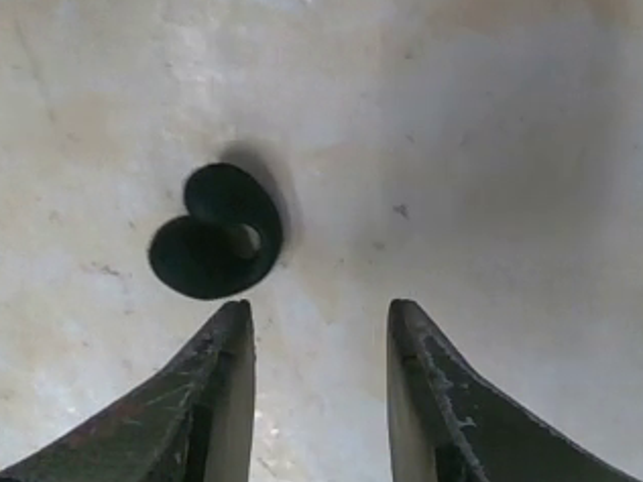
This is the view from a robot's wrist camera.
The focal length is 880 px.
- To grasp the earbud, what opening width is needed?
- 2.0 centimeters
- At what distance from the camera does the earbud appear?
a) 9.5 centimeters
b) 30.0 centimeters
c) 53.2 centimeters
d) 16.9 centimeters
- d
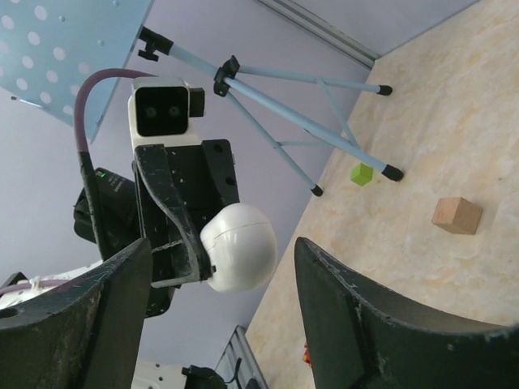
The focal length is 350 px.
- To grasp the white charging case, what opening width is needed?
a) 1.9 centimeters
b) 0.6 centimeters
c) 3.3 centimeters
d) 1.0 centimeters
- c
- At what distance from the camera does the white charging case appear?
a) 15.1 centimeters
b) 35.7 centimeters
c) 9.8 centimeters
d) 23.2 centimeters
- a
